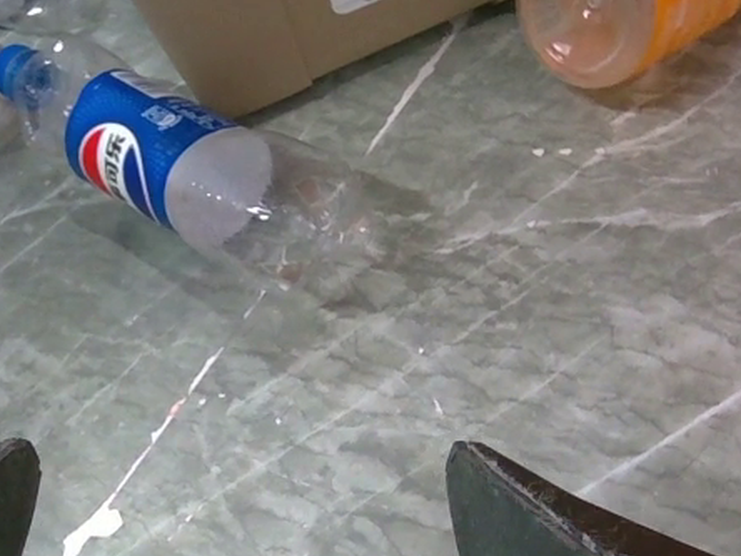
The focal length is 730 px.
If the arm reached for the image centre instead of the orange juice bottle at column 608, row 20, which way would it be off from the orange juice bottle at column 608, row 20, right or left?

left

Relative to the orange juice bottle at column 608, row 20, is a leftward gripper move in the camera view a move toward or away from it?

away from

